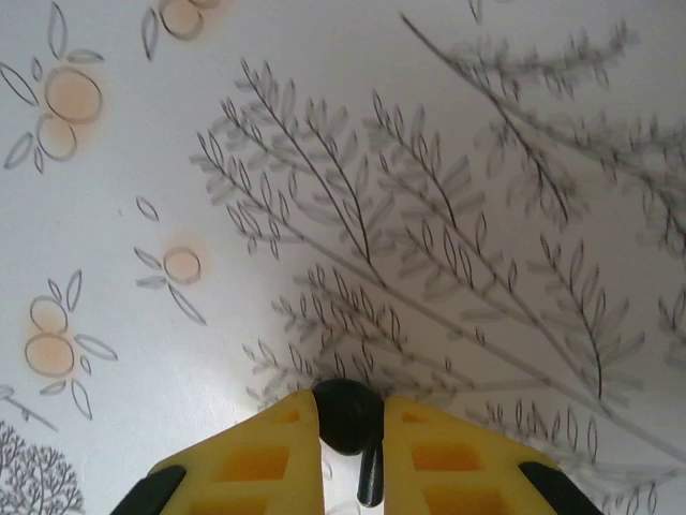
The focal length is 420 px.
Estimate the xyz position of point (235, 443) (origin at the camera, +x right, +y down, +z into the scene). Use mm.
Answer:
(-19, 32, 71)

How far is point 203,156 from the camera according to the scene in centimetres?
9.0

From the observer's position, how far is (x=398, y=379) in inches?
3.71

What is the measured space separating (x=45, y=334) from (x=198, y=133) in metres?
0.063

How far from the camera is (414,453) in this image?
68 mm

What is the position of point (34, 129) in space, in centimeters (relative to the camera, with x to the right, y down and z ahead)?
(-6.9, -2.8, 9.2)

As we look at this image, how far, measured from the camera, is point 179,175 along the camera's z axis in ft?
0.298

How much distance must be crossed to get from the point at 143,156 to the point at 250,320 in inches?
1.69

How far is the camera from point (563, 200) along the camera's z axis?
0.277 ft

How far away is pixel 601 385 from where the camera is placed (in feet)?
0.296

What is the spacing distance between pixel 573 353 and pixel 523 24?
6.8 centimetres

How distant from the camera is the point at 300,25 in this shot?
83 mm

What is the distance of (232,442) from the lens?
0.071 metres
